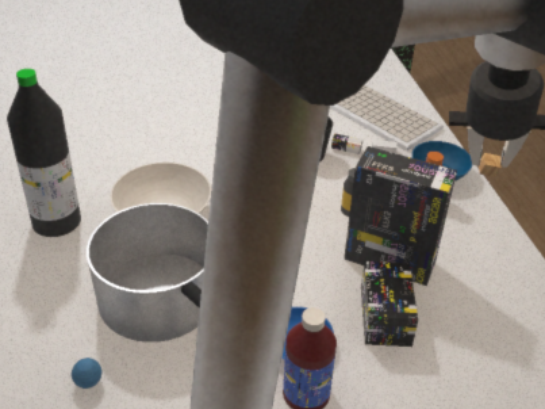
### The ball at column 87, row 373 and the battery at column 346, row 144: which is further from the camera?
battery

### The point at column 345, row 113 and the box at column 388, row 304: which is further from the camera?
point at column 345, row 113

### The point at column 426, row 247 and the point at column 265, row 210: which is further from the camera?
point at column 426, row 247

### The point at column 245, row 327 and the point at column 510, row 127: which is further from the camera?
point at column 510, row 127

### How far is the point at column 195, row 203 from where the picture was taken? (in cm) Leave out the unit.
134.3

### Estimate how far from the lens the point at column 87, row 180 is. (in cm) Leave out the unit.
141.0

